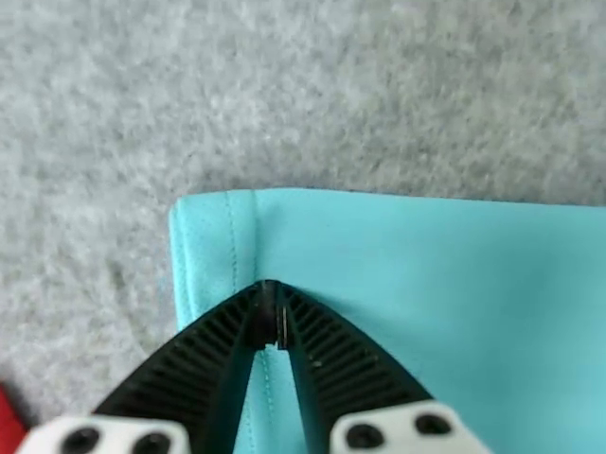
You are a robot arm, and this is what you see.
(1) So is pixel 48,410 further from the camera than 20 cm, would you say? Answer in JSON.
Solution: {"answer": false}
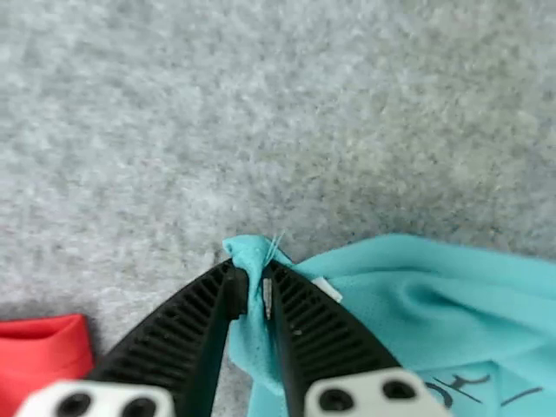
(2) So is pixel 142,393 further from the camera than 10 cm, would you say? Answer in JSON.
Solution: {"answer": false}
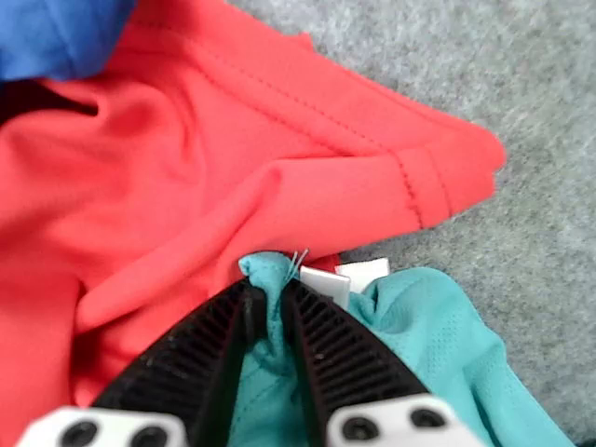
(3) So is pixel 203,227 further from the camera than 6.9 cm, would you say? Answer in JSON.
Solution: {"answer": true}
